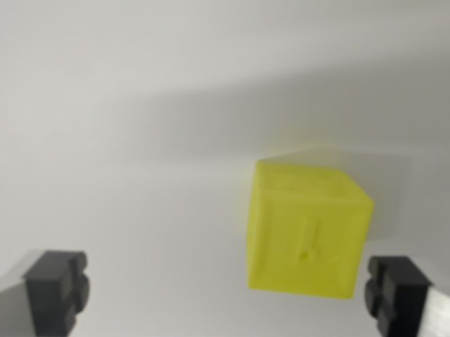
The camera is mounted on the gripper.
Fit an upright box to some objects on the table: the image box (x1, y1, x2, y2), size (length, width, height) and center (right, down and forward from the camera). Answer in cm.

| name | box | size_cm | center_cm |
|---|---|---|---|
| yellow cube | [247, 161, 373, 298] | [5.4, 5.4, 5.3] | [3.9, 2.9, 19.4] |

